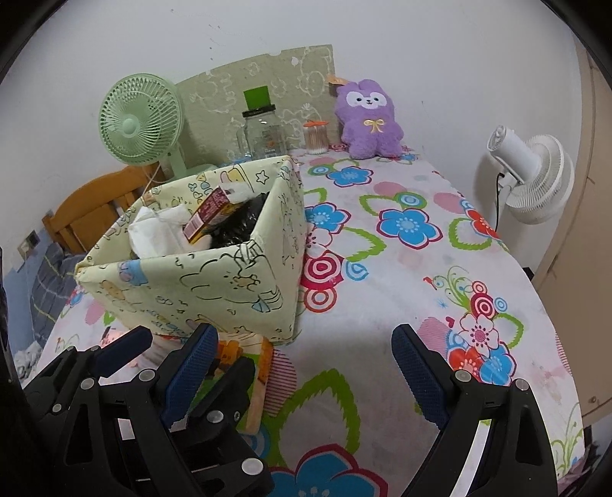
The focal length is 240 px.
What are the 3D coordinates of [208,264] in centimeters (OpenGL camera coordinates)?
(-5.0, -0.1, -11.8)

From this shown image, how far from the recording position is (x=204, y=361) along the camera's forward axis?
0.094m

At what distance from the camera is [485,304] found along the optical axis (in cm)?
16.4

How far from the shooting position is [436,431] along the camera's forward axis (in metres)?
0.105

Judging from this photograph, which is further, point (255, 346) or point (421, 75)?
point (421, 75)

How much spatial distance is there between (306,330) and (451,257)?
16.7 cm

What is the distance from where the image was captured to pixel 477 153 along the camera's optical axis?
0.530m

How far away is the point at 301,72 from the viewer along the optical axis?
0.439 meters

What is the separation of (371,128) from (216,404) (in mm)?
501

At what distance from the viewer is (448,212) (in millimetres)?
272

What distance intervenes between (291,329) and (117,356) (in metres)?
0.126

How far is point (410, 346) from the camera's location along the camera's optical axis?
3.53 inches

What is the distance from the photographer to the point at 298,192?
8.71 inches

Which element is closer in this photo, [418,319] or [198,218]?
[418,319]

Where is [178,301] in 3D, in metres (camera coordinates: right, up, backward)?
(-0.087, -0.027, -0.146)

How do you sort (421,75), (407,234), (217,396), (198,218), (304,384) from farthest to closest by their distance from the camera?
(421,75)
(407,234)
(198,218)
(304,384)
(217,396)

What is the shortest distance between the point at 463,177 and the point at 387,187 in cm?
48.0

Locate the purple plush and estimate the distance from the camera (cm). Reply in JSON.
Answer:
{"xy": [369, 121], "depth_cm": 41.0}
